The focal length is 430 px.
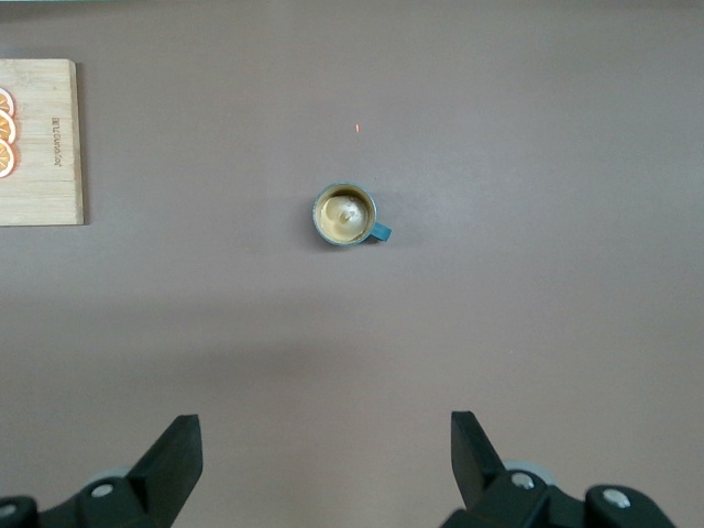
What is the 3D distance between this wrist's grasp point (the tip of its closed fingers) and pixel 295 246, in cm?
49.2

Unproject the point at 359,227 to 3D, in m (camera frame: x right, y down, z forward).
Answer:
(0.006, -0.056, 0.623)

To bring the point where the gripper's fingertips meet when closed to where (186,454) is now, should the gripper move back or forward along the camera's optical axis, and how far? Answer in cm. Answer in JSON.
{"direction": "back", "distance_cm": 2.6}

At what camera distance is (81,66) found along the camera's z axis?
62.2 cm

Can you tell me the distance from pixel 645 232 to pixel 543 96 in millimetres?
258

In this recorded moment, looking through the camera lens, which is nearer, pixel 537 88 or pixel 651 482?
pixel 537 88

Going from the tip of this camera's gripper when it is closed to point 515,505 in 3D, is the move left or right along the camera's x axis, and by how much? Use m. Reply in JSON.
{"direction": "right", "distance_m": 0.047}

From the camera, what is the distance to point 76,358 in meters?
0.651

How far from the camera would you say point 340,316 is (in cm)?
64.9

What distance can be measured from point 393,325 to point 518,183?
28.5 cm

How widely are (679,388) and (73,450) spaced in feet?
3.129

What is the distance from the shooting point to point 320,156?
2.077 feet

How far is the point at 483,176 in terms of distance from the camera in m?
0.636

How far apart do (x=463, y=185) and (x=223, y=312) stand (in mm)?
410

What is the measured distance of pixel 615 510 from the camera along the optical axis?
0.300ft

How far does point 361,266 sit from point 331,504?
0.380 meters

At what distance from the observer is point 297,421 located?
660 mm

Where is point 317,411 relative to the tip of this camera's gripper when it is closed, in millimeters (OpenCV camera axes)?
(-47, 167, 495)

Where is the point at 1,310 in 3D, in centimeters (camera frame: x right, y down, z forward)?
(-54.1, 6.9, 64.5)

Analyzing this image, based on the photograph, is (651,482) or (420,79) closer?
(420,79)

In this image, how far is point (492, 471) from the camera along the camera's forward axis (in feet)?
0.374

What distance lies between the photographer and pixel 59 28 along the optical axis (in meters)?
0.619

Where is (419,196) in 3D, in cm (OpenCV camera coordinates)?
(9.7, -10.4, 63.8)

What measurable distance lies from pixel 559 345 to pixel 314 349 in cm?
37.8
